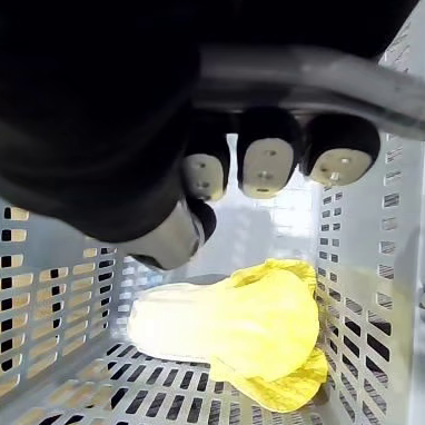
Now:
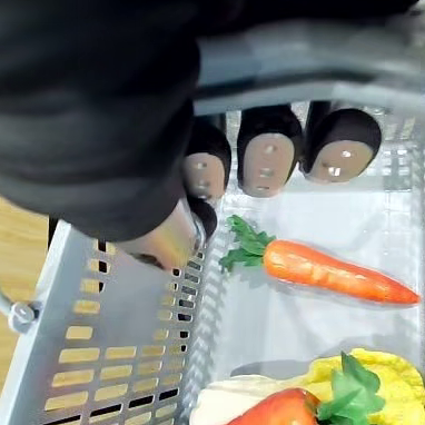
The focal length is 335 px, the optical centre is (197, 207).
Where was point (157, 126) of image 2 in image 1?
on the gripper
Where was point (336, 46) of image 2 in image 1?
moved
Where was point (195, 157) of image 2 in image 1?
on the gripper
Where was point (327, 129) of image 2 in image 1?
on the gripper
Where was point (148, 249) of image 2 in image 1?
on the gripper
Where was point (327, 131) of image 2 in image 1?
on the gripper
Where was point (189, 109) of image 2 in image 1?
on the gripper
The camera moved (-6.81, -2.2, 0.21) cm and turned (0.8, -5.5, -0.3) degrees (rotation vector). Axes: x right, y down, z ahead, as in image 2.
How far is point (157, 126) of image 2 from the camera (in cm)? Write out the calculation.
In image 1: it moves with the camera, so can't triangulate
Estimated depth ≈ 5.8 cm
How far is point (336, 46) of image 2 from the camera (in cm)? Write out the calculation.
In image 1: it moved, so can't triangulate
Estimated depth ≈ 6.6 cm
